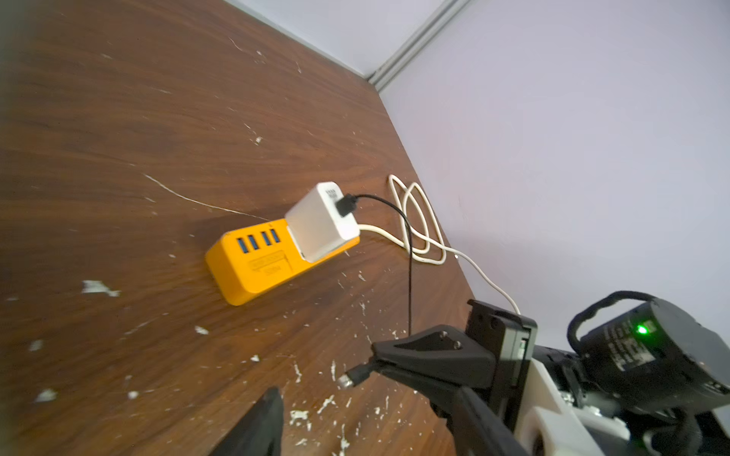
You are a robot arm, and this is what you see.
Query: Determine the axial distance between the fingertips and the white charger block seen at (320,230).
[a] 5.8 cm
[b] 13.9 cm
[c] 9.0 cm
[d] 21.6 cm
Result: [b]
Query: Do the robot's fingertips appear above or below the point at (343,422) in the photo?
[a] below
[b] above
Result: [b]
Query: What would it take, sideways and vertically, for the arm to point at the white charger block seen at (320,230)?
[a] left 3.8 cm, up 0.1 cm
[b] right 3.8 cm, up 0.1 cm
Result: [a]
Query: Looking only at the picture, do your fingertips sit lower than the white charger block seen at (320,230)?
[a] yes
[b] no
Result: [a]
